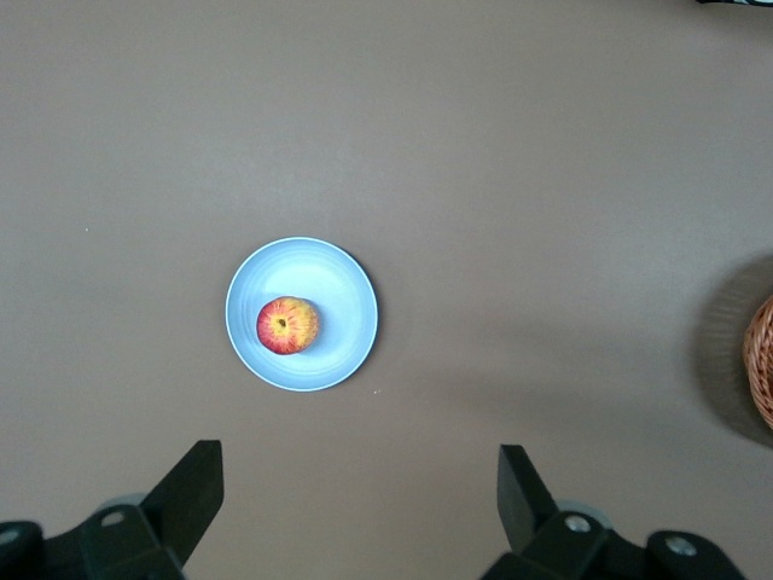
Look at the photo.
Operator: Give the along-axis distance from the fingertip plane to the apple. Use cm.
Robot: about 39.5 cm
Operator: What lateral correction lines the TCP up with the apple? Use cm.
Robot: left: 11.2 cm
